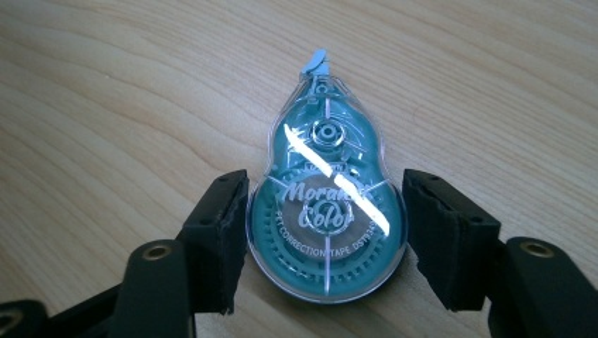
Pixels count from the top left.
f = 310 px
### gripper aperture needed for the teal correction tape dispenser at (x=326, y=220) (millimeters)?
41 mm.

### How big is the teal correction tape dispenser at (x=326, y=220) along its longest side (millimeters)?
59 mm.

